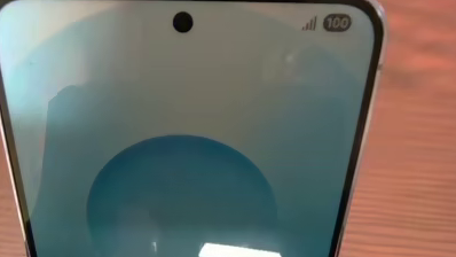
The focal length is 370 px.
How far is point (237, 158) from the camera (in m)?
0.076
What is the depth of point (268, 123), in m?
0.073
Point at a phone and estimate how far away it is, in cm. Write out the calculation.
Location: (183, 92)
Endpoints: (10, 172), (355, 172)
Size in the image = 355 - 10 = 345 px
Real size ~ 7.1 cm
Distance from the camera = focal length * real size / size in the image = 370 * 7.1 / 345 = 7.6 cm
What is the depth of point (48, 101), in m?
0.071
